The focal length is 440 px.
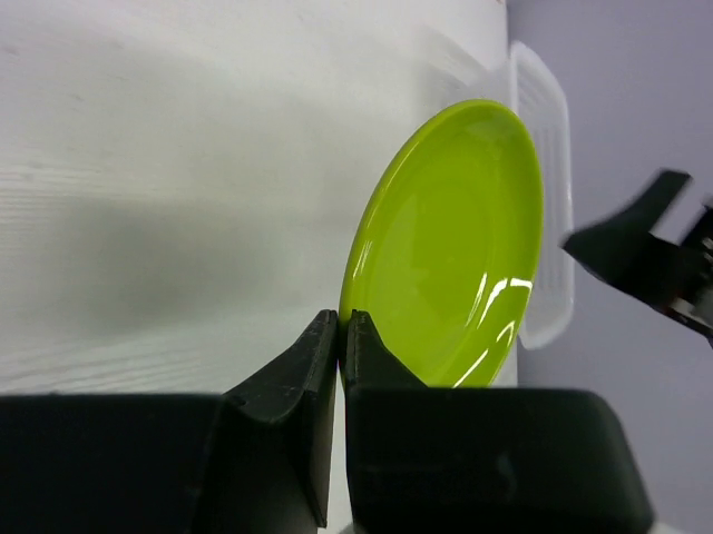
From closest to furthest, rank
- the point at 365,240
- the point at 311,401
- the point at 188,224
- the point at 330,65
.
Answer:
the point at 311,401 < the point at 365,240 < the point at 188,224 < the point at 330,65

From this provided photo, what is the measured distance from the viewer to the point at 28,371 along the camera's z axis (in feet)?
0.657

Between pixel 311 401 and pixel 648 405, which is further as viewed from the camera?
pixel 648 405

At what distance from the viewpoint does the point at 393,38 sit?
0.460 metres

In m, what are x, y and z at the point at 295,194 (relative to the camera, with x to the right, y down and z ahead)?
(-0.050, -0.062, 0.342)

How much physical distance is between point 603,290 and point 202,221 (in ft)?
2.273

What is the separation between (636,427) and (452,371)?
26.62 inches

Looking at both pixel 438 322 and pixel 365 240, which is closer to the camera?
pixel 365 240

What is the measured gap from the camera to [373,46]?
0.429m

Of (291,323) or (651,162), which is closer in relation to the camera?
(291,323)

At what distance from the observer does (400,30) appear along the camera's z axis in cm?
47.1

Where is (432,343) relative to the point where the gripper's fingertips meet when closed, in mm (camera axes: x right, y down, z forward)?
(41, 18, 62)

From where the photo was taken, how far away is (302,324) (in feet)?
1.138

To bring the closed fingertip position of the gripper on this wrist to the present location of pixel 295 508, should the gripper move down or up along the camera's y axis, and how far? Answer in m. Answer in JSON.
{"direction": "down", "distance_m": 0.018}

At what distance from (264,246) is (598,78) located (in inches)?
27.40

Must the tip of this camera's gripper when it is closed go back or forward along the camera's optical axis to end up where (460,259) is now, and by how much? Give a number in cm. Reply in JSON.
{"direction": "forward", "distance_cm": 6.2}

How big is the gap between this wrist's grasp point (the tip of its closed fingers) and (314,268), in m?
0.212

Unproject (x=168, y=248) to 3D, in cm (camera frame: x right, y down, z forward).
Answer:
(-11.3, -1.4, 25.7)

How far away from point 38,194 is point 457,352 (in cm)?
21.9

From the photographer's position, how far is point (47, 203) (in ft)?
0.680

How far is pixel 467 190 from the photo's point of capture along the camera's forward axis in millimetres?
200

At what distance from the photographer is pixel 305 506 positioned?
0.230ft

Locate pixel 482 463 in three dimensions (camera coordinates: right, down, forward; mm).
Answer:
(9, 14, 31)

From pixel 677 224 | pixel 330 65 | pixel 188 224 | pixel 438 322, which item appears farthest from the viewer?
pixel 677 224

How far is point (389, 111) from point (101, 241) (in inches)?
12.49

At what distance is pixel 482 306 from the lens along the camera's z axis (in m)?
0.232

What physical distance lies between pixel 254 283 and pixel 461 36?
0.500 metres
